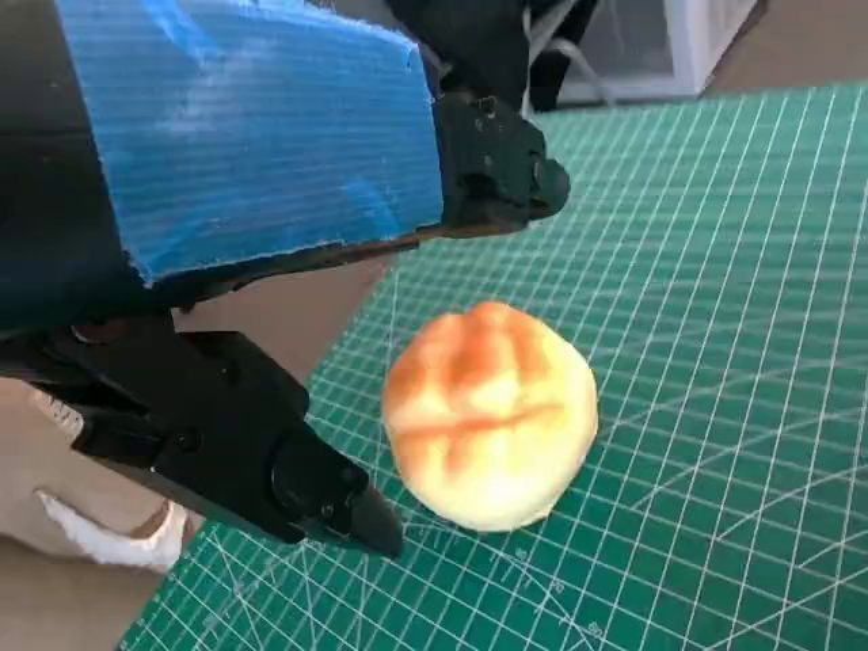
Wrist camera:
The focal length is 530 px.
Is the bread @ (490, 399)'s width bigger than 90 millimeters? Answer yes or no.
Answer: no
